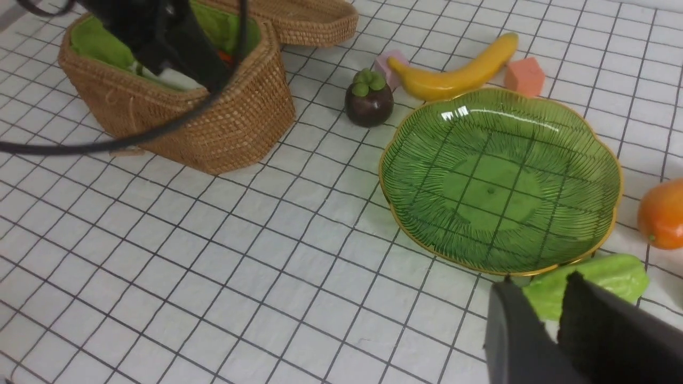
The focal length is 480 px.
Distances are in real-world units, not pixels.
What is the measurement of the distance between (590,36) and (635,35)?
60 mm

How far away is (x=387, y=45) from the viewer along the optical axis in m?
0.726

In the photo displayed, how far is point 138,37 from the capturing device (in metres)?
0.333

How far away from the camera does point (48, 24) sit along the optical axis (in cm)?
84.5

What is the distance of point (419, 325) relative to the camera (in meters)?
0.473

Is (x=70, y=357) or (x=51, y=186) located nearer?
(x=70, y=357)

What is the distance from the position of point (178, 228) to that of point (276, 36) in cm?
25.2

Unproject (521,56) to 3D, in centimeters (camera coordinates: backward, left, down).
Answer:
(-68.3, -23.8, -20.3)

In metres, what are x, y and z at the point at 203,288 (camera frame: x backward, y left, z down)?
(-0.520, 0.160, 0.094)

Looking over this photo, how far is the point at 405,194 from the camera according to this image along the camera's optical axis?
21.98 inches

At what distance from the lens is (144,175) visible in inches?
24.45

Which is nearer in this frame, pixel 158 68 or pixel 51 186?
pixel 158 68

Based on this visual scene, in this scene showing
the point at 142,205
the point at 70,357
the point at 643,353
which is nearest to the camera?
the point at 643,353

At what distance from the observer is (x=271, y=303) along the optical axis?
0.502 metres

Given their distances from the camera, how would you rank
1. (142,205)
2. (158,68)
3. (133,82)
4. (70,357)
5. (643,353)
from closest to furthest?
(643,353), (158,68), (70,357), (133,82), (142,205)

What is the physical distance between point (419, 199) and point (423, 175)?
0.036 metres

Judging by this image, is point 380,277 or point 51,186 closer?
point 380,277

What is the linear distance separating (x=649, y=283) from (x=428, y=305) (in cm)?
21.5

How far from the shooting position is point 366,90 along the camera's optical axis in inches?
23.31

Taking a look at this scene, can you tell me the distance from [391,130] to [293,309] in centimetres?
26.2

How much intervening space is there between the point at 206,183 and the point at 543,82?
0.444 metres

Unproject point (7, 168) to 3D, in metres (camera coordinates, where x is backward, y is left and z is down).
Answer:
(-0.653, 0.463, -0.043)

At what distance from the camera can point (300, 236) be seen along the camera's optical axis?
1.788ft
